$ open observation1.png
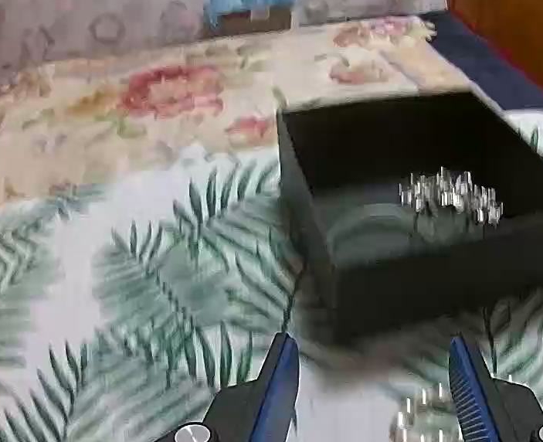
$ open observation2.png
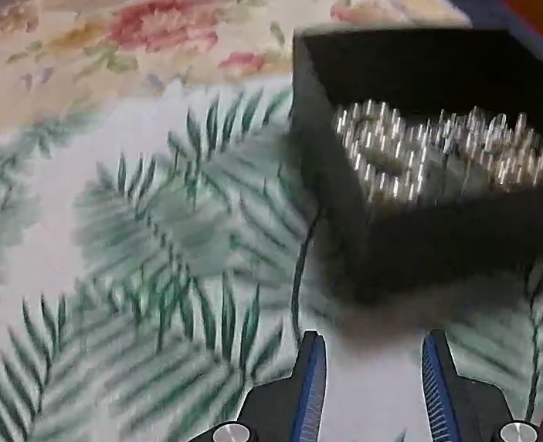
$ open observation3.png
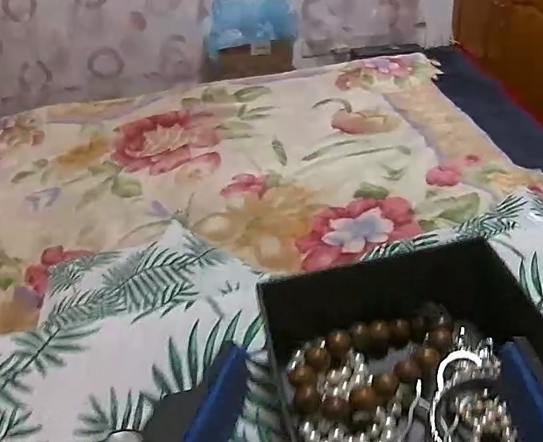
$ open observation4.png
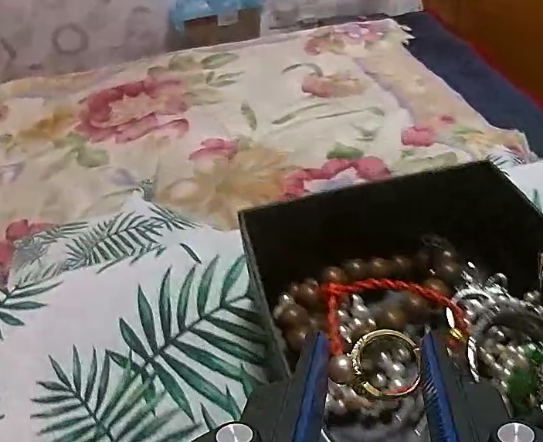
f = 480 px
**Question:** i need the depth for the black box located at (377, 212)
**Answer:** Close to 218mm.

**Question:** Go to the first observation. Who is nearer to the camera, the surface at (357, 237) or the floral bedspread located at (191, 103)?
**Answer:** The surface at (357, 237).

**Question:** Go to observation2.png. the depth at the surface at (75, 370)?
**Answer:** Depth: 175mm.

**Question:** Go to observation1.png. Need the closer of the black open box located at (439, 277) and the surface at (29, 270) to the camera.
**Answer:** Pretty sure it's the black open box located at (439, 277).

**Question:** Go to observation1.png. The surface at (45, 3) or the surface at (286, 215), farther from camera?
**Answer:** The surface at (45, 3) lies farther out.

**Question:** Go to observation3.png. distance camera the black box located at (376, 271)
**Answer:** Close to 243mm.

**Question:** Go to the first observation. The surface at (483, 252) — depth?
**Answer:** Its depth is about 189mm.

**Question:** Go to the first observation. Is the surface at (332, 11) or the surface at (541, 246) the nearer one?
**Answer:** It's the surface at (541, 246).

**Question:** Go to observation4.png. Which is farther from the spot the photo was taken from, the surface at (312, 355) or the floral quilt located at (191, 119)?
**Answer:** The floral quilt located at (191, 119).

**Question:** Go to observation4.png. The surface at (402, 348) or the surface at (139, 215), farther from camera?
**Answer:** The surface at (139, 215), I'd say.

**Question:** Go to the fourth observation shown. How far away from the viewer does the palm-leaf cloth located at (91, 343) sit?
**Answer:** The palm-leaf cloth located at (91, 343) sits about 227mm away.

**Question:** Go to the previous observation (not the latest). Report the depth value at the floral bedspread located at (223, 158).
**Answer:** Its depth is about 1012mm.

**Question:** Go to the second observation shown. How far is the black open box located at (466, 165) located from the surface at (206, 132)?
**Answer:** The distance is about 142mm.

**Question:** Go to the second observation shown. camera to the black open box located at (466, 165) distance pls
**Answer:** It's about 219mm away.

